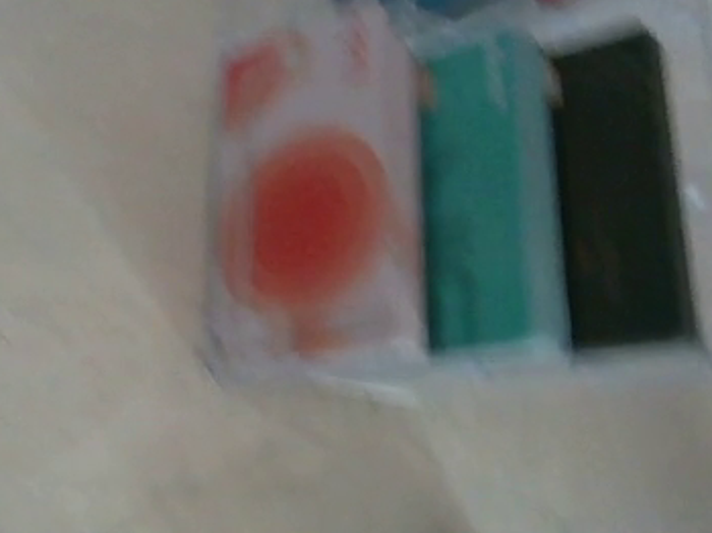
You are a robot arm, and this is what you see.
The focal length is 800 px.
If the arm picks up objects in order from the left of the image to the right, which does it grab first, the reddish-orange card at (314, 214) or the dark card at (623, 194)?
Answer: The reddish-orange card
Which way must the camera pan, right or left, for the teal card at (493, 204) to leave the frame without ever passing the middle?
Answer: Left
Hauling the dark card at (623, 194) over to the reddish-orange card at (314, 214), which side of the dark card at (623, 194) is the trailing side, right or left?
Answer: Right
